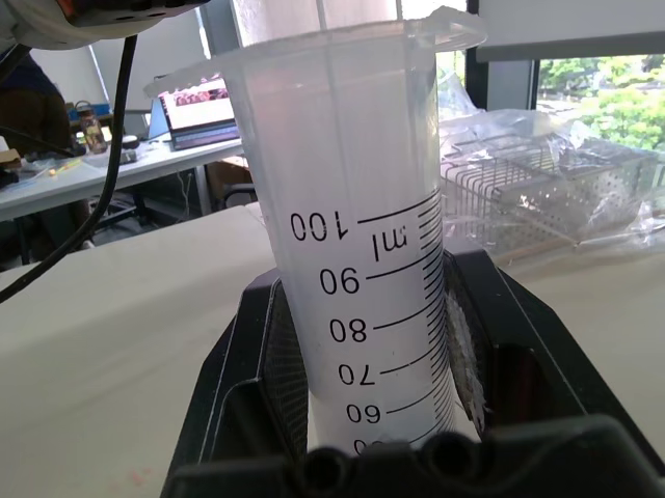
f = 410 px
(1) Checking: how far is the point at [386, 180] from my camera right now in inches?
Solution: Judging by eye, the point at [386, 180] is 2.6 inches from the camera.
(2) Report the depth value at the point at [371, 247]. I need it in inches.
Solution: The z-distance from the camera to the point at [371, 247] is 2.7 inches.
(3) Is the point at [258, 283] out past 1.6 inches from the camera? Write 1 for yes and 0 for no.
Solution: 1
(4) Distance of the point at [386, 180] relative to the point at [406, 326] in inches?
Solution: The 3D distance between the point at [406, 326] and the point at [386, 180] comes to 1.1 inches.
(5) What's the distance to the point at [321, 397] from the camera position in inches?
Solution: The scene depth at the point at [321, 397] is 3.3 inches.
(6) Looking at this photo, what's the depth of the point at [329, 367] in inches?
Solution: Relative to the camera, the point at [329, 367] sits at a depth of 3.2 inches.
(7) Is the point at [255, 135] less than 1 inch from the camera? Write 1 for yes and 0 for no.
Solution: 0
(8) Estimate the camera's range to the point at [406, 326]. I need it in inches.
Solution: The distance from the camera to the point at [406, 326] comes out to 3.0 inches.
